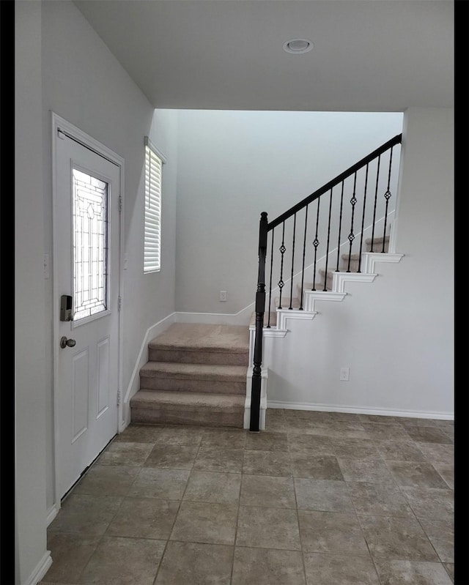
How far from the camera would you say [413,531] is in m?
2.21

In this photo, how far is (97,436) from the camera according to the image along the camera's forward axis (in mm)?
2873

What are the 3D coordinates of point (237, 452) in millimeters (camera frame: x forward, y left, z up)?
(3039, -19, -1194)

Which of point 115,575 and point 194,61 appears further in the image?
point 194,61

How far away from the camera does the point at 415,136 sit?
144 inches

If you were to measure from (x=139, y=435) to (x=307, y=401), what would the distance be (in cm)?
161

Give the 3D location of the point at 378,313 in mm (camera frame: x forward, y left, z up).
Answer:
(3820, -1347, -199)

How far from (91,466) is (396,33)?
130 inches

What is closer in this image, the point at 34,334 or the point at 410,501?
the point at 34,334

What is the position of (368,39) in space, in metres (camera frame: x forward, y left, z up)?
(2.45, -0.80, 1.52)

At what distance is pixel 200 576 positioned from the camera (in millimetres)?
1856

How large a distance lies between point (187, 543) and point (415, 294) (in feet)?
9.38

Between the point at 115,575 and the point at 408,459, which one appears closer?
the point at 115,575

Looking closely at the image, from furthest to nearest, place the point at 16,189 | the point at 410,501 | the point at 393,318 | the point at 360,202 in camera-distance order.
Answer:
the point at 360,202 > the point at 393,318 > the point at 410,501 > the point at 16,189

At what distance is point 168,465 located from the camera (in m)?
2.82

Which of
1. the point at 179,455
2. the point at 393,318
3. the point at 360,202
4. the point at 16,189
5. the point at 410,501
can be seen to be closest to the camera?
the point at 16,189

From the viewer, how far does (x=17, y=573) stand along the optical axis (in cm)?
162

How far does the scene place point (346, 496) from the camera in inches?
99.7

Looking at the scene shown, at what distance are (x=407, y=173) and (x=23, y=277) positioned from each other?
10.9ft

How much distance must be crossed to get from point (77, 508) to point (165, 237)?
2.97m

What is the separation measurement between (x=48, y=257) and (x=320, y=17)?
1.96m

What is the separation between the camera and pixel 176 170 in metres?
5.05

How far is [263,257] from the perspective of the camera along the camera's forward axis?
11.5 feet
